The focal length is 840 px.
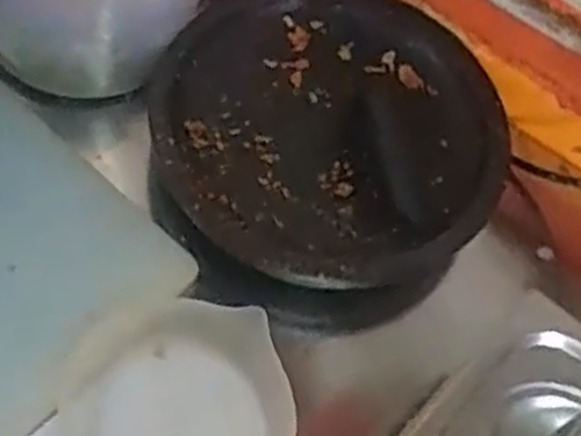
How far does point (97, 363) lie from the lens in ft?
2.007

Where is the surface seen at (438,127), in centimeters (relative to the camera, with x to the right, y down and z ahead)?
(12.4, -8.0, 74.4)

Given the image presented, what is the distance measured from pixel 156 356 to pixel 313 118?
0.849 ft

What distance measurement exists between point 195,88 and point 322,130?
11.6cm

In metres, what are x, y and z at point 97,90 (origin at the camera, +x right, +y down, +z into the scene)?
(-0.171, -0.112, 0.716)

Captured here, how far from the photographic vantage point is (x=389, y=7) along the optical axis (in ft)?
2.517

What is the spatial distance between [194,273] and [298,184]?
115 millimetres

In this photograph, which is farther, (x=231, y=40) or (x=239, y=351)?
(x=231, y=40)

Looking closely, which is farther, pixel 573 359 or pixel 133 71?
pixel 133 71

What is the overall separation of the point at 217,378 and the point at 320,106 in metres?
0.274

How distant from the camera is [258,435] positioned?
1.883 ft

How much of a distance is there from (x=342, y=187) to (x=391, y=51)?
0.482 feet

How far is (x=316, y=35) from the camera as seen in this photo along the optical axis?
0.763 m

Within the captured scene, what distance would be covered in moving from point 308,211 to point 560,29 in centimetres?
24.2

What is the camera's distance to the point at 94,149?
2.538 feet

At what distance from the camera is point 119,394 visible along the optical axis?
23.72 inches

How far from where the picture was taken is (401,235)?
0.683 m

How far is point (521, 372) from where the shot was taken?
600 mm

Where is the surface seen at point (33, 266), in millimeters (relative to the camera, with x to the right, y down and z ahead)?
(-210, 40, 666)

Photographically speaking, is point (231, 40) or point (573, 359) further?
point (231, 40)

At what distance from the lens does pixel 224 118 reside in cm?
71.5
